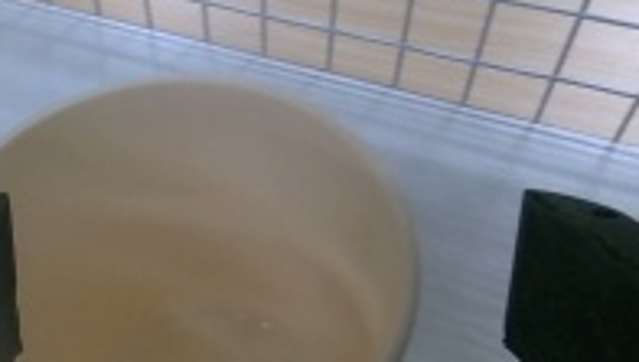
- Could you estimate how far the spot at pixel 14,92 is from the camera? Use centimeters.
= 26.1
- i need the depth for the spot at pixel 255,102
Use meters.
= 0.145
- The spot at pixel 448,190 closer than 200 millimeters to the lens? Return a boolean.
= false
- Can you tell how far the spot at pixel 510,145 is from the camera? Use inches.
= 10.0
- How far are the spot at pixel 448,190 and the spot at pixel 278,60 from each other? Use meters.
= 0.083
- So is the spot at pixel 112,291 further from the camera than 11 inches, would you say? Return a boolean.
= false
